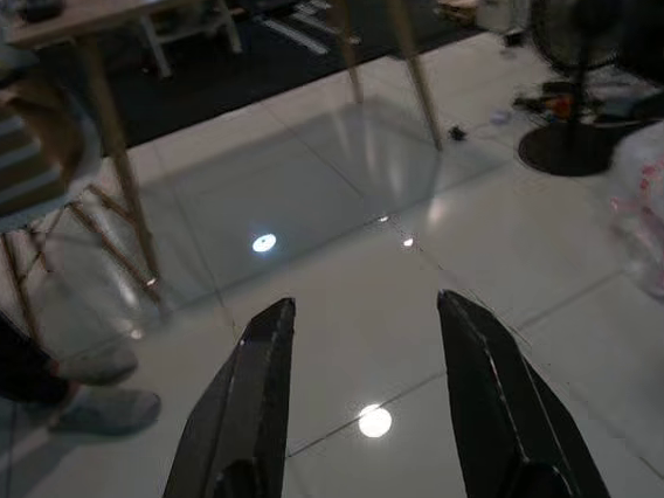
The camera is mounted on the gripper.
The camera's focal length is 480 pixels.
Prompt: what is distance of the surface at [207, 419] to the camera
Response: 75 mm

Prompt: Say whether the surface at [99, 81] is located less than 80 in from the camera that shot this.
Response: yes

